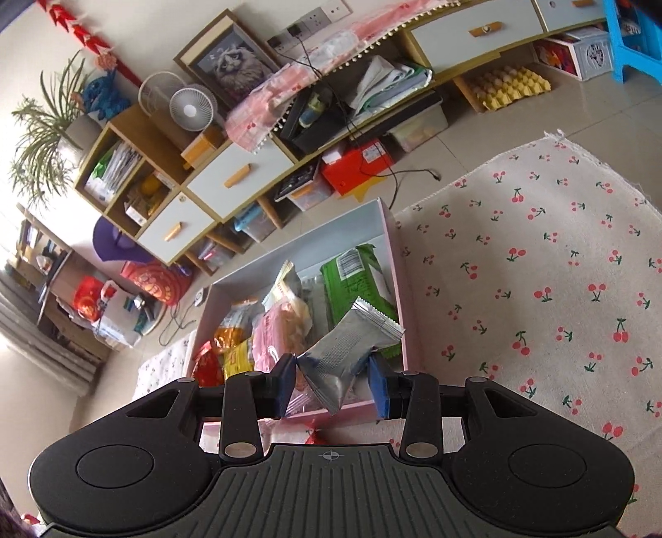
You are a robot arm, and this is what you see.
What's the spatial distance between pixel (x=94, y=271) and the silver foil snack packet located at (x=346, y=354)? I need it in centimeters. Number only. 213.4
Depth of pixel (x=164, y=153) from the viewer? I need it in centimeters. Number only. 94.9
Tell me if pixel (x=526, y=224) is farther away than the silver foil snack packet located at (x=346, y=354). yes
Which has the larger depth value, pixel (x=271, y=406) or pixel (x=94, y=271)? pixel (x=94, y=271)
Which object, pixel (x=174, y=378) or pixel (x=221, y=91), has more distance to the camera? pixel (x=221, y=91)
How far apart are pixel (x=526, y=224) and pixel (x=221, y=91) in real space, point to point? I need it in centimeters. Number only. 116.4
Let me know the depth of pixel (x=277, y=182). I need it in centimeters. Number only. 101.4
